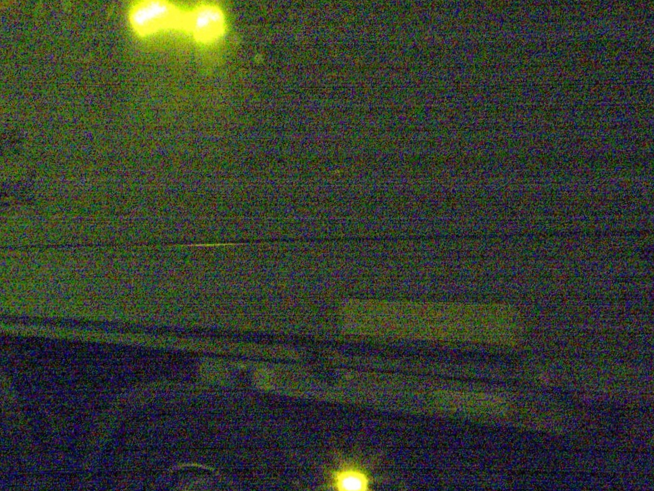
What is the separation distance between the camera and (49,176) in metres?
2.48

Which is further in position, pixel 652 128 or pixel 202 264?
pixel 202 264

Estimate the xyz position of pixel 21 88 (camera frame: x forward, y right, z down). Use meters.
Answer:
(2.60, -1.18, -0.58)

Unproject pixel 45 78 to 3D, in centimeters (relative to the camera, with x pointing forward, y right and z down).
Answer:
(250, -105, -60)

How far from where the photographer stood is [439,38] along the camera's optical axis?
148 centimetres

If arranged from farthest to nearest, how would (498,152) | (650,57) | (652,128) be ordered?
1. (498,152)
2. (650,57)
3. (652,128)

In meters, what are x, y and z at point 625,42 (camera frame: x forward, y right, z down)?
(1.30, 0.59, -0.38)

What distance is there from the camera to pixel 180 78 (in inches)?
85.2

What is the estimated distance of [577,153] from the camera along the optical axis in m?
1.37

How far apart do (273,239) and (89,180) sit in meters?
0.87

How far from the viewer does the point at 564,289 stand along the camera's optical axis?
140 centimetres

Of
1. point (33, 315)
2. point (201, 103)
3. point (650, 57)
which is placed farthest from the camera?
point (33, 315)

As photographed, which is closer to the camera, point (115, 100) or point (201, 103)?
point (201, 103)

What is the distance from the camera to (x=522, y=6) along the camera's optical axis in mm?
1384

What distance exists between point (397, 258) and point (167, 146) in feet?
3.20

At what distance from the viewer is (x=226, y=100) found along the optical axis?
2.03 metres

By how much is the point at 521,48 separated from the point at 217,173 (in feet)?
3.16

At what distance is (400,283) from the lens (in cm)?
171

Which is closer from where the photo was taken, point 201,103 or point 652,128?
point 652,128

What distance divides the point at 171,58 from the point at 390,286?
1.10 meters

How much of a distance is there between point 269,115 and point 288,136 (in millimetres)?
125

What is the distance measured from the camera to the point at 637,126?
1348mm

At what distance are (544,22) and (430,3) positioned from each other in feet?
0.82
